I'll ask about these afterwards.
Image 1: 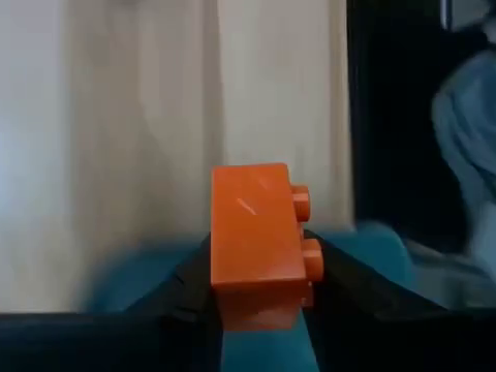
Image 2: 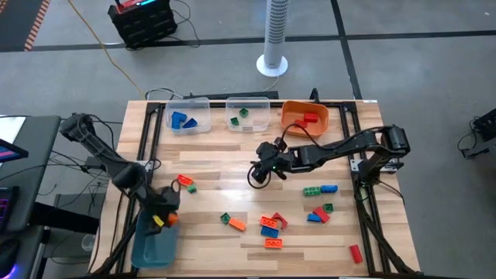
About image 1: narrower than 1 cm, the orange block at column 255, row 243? nope
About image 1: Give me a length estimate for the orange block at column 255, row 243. 4.4 cm
